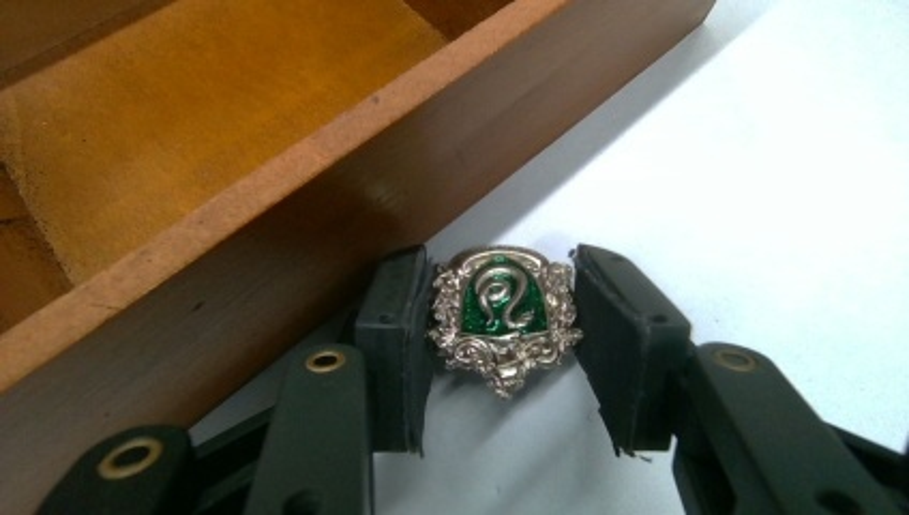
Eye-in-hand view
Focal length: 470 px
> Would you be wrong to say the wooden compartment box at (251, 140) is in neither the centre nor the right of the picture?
no
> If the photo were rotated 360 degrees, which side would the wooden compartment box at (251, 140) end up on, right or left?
left
